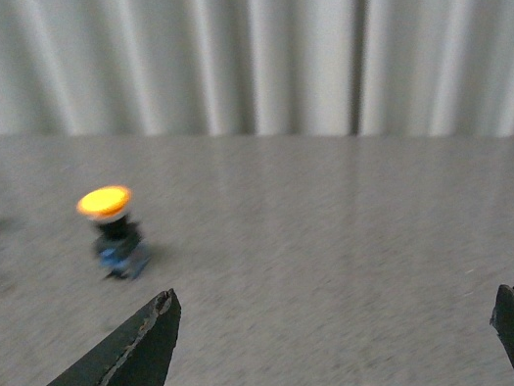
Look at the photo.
Operator: How far should I advance the hand so its fingertips are level with the yellow button seen at (104, 202), in inches? Answer in JSON.
Robot: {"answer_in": 8.1}
Operator: I need to line up with the yellow button seen at (104, 202). How far sideways, in inches? Answer in JSON. Positive means right.
Robot: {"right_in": -6.5}
